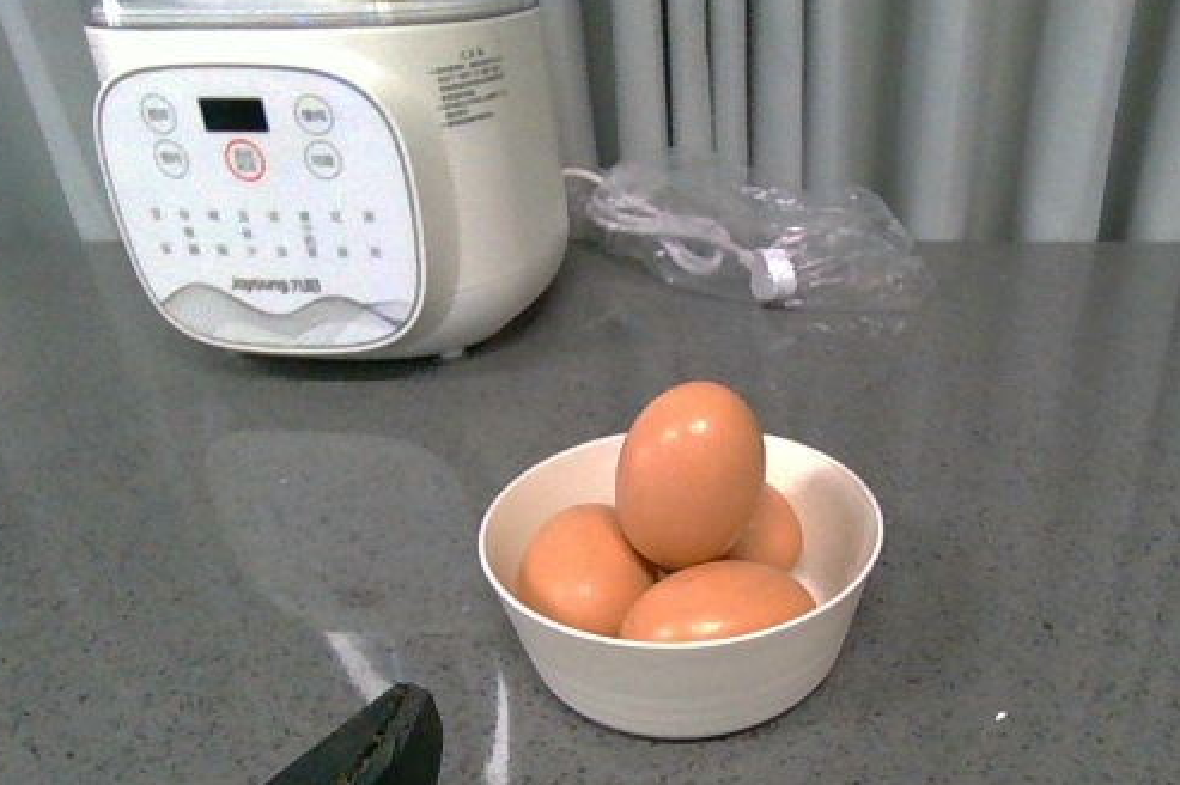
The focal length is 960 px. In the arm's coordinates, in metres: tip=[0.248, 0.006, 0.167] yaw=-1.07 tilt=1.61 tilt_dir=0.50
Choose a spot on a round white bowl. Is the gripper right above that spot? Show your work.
Round white bowl: at (683, 666)
Spot straight below the gripper: below the image
Error right in the image ≈ -0.023 m
Error up in the image ≈ 0.110 m
Image right, in the arm's axes = (cos(yaw), sin(yaw)) = (cos(-1.07), sin(-1.07)) = (0.480, -0.877)
Image up, in the arm's axes = (-sin(yaw), cos(yaw)) = (0.877, 0.480)
Move = error right · image right + error up · image up = -0.023 · (0.480, -0.877) + 0.110 · (0.877, 0.480) = (0.085, 0.073) m
New position = tip + move = (0.248, 0.006) + (0.085, 0.073) = (0.333, 0.079) m
Length of the move = √(0.085² + 0.073²) = 0.112 m
Lined up (within 0.02 m)? 0.112 ≥ 0.02, so no
